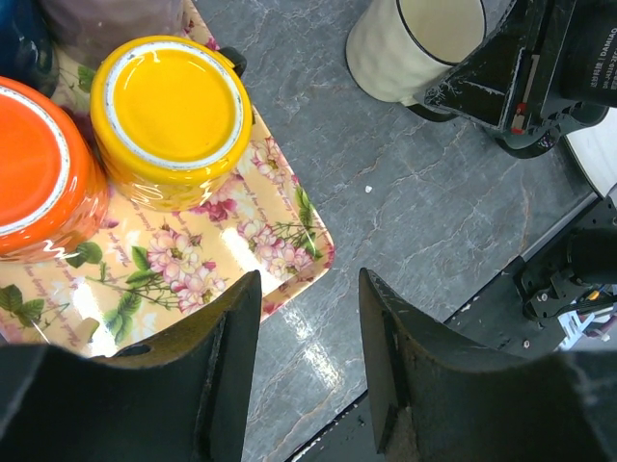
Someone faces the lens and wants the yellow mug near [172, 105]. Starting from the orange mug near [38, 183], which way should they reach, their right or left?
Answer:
Left
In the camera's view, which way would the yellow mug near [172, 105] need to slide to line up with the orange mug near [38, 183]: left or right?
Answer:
Left
